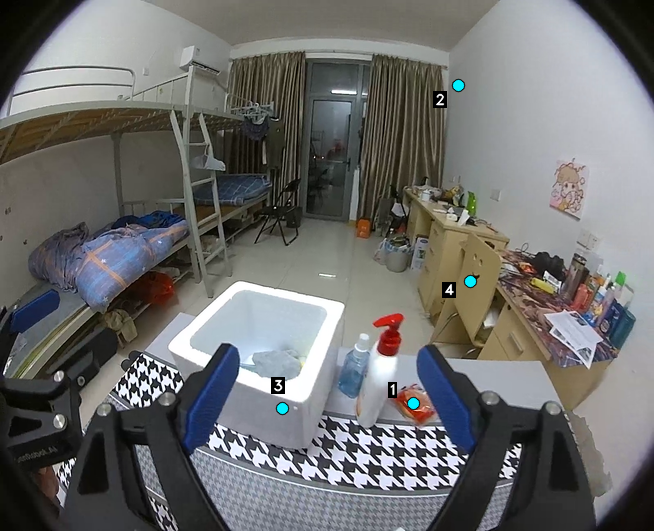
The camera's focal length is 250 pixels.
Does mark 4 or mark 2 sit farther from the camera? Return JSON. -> {"value": "mark 2"}
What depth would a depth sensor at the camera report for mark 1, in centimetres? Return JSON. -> {"value_cm": 35.9}
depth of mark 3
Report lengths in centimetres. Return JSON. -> {"value_cm": 22.3}
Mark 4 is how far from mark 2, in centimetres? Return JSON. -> {"value_cm": 297.0}
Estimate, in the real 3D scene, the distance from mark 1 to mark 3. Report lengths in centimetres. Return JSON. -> {"value_cm": 24.2}
